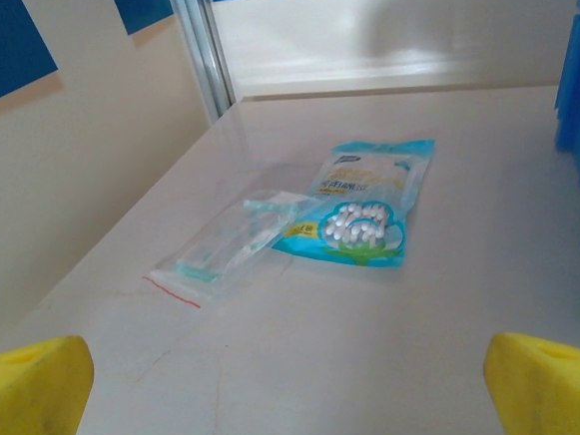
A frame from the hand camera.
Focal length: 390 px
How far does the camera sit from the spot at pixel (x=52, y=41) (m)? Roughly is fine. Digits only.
0.33
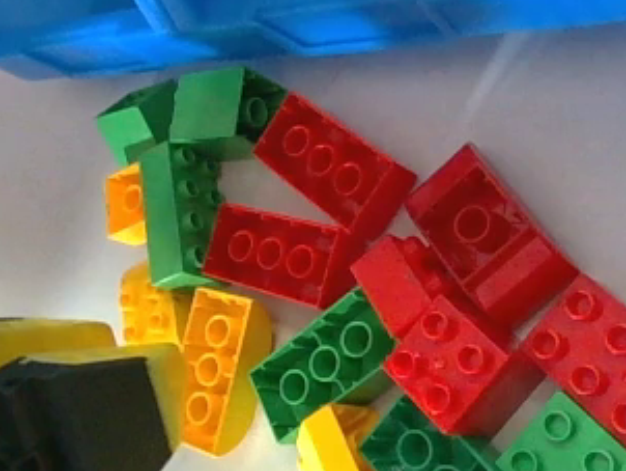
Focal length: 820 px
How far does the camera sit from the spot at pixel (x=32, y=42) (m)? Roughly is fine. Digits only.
0.40
